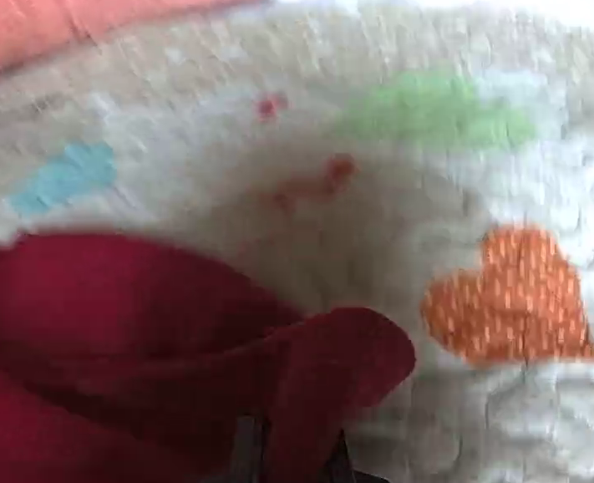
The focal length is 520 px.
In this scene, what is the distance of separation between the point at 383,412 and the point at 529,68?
0.699 ft

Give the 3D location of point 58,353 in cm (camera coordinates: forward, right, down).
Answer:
(15.9, -8.0, 3.7)

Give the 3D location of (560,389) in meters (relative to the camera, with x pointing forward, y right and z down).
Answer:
(0.134, 0.078, 0.042)

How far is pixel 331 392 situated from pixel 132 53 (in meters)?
0.280

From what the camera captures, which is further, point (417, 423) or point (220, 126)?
point (220, 126)

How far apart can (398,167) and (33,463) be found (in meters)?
0.167

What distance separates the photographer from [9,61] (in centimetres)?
32.0

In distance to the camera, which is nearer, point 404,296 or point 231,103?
point 404,296

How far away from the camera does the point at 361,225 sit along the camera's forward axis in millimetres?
181

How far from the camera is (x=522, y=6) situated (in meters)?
0.326

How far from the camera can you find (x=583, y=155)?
200mm

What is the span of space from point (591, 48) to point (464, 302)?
0.770 ft

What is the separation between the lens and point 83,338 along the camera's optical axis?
6.38 inches

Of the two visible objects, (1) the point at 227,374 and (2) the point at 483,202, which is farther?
(2) the point at 483,202

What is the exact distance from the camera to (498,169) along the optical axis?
7.69 inches

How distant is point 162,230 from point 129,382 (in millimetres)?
67

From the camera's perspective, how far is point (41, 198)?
22.1 centimetres

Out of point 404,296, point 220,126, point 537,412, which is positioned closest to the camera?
point 537,412

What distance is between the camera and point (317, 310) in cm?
16.2

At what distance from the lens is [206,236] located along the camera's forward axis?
18.9cm

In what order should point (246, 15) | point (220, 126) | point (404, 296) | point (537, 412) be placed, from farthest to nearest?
1. point (246, 15)
2. point (220, 126)
3. point (404, 296)
4. point (537, 412)

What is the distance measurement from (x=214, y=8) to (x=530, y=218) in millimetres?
269

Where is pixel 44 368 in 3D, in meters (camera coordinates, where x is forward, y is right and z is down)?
(0.155, -0.084, 0.041)
